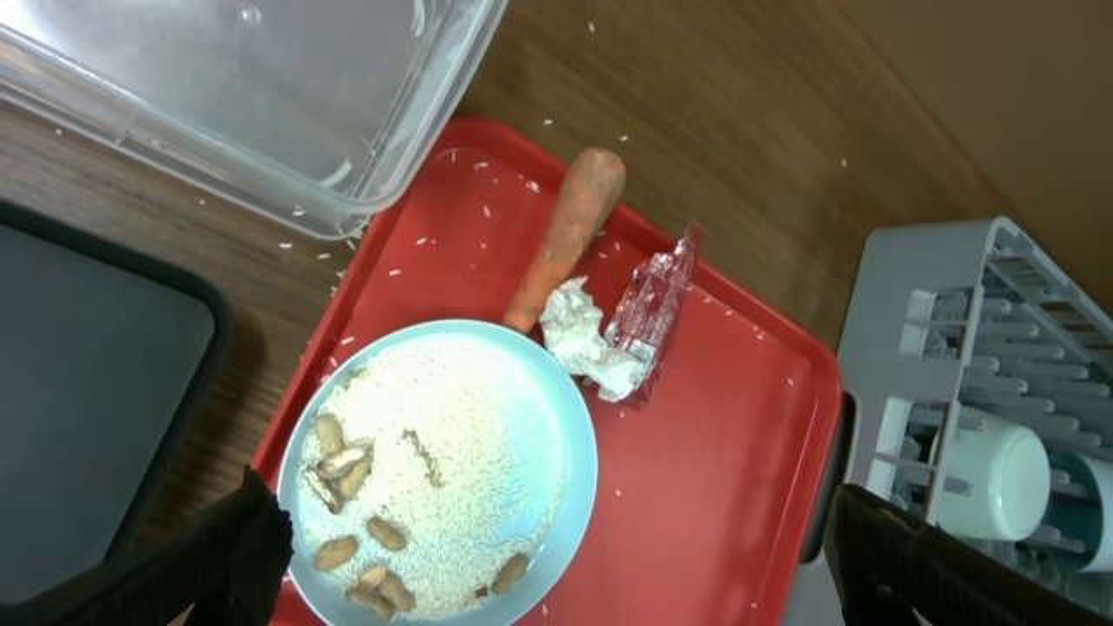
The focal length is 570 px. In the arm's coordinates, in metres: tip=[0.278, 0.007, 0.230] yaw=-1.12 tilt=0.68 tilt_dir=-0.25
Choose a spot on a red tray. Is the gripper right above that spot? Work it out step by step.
Red tray: pixel (713, 458)
Where the gripper would land: (355, 393)
Offset right in the image ≈ 0.262 m
Offset up in the image ≈ -0.059 m
Image right, in the arm's axes = (cos(yaw), sin(yaw)) = (cos(-1.12), sin(-1.12)) = (0.436, -0.900)
Image up, in the arm's axes = (-sin(yaw), cos(yaw)) = (0.900, 0.436)
Move = offset right × image right + offset up × image up = 0.262 × (0.436, -0.900) + (-0.059) × (0.900, 0.436) = (0.061, -0.262) m
Target = tip + move = (0.278, 0.007) + (0.061, -0.262) = (0.339, -0.255) m
Distance to move = √(0.061² + (-0.262)²) = 0.269 m
Lined up (within 0.02 m)? 0.269 ≥ 0.02, so no
